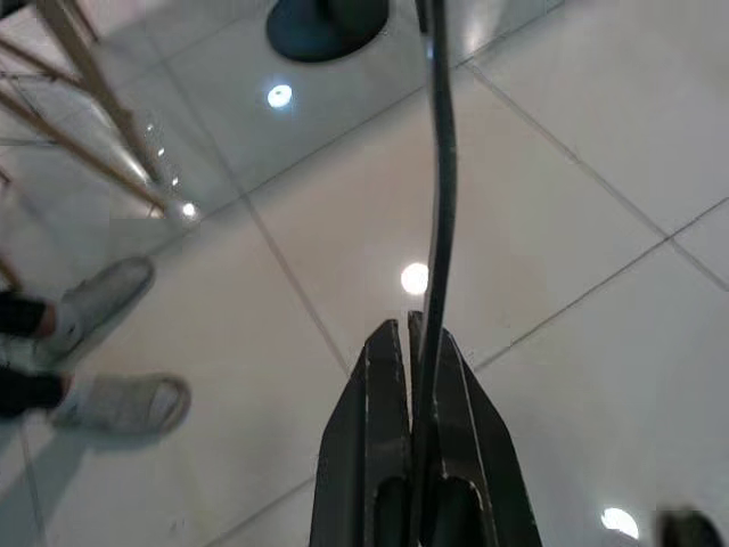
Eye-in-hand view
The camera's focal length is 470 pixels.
Tell me the distance from the viewpoint to the spot at x=114, y=221. In centimeters, please.
Answer:
The spot at x=114, y=221 sits about 104.0 cm away.
Find the distance between the spot at x=687, y=66 and the camera. In centimeters, please.
Answer:
88.2 cm, roughly.
Q: distance between the spot at x=165, y=362 and the spot at x=687, y=66 (centimeters)?
Answer:
Best guess: 112.5 cm.
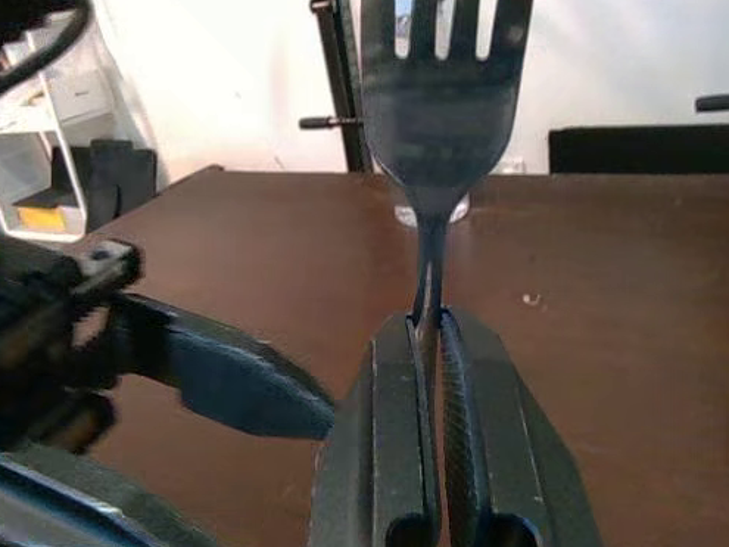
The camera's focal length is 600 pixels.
Tell me the distance from the viewpoint to the fork near x=439, y=65. In centimeters, please.
Answer:
The fork near x=439, y=65 sits about 10.9 cm away.
Find the distance between the spot at x=106, y=541 and the camera. In centimeters, please.
Answer:
10.2 cm, roughly.
Q: distance between the fork near x=439, y=65 and the spot at x=427, y=323 (centimeters)?
Answer:
Best guess: 4.8 cm.
